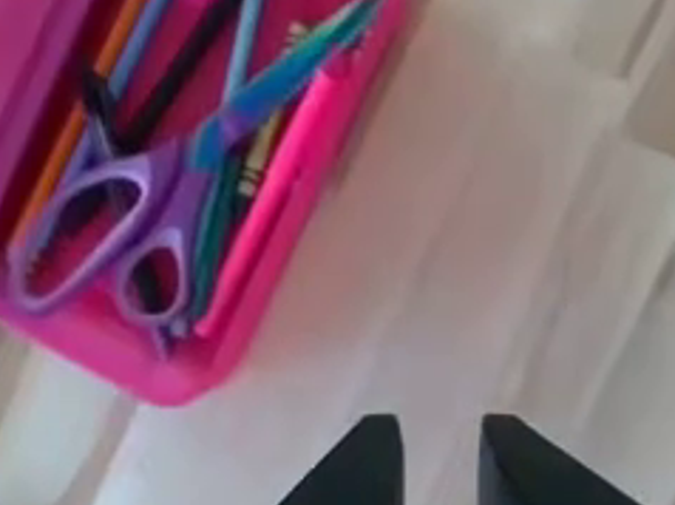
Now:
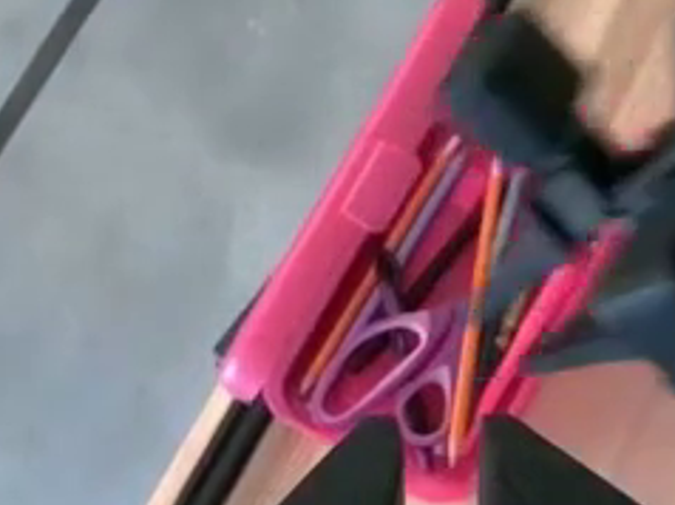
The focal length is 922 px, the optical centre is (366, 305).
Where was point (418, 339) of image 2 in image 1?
[138, 191]
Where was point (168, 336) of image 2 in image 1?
out of view
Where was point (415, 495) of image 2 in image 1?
[151, 388]
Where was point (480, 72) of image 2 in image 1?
moved
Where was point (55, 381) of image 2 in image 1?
out of view
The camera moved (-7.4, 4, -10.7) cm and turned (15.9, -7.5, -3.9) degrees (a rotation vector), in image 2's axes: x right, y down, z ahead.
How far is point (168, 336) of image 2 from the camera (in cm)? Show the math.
Match in image 1: out of view, so can't triangulate
Depth by eye ≈ 158.2 cm
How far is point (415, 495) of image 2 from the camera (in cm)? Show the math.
Match in image 1: (151, 388)
Lens distortion: small
Without the rotation = (151, 388) rotated by (-15.9, 7.5, 3.9) degrees = (252, 643)
Disparity in x = 252 − 415 = -163 px
Pixels from centre = 252 − 366 = -114 px
Depth = (focal length × move right − pixels from centre × move ahead) ÷ disparity = (922 × (-7.4) − (-114) × (-10.7)) ÷ (-163) = (-6822.8 − 1219.8) ÷ (-163) = -8042.6 ÷ (-163) = 49.3 cm
